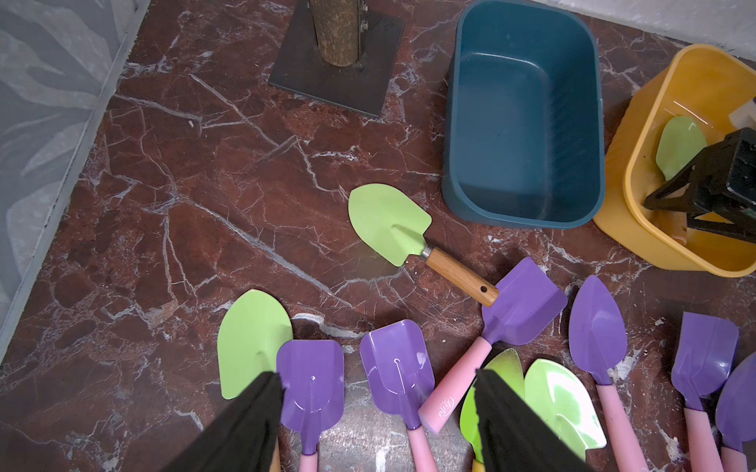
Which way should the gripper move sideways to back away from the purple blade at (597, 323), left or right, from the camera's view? left
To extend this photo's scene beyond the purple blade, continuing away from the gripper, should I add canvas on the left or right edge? right
